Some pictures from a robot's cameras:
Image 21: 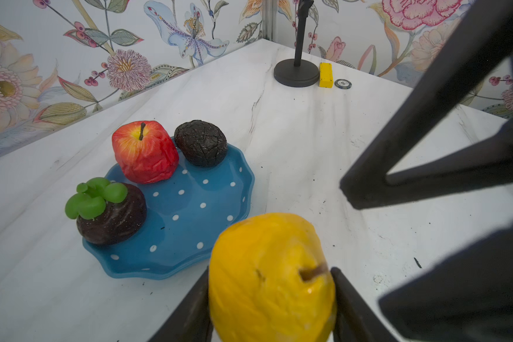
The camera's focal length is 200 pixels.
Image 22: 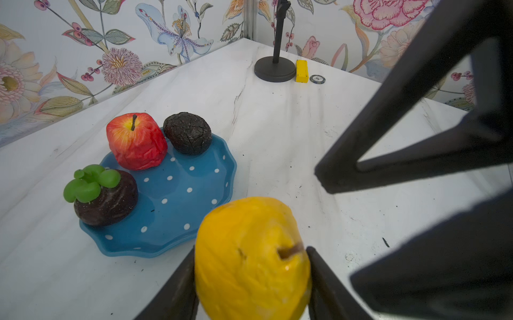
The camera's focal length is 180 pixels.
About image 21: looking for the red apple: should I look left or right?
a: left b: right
a: left
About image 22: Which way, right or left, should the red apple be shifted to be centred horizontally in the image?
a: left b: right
b: right
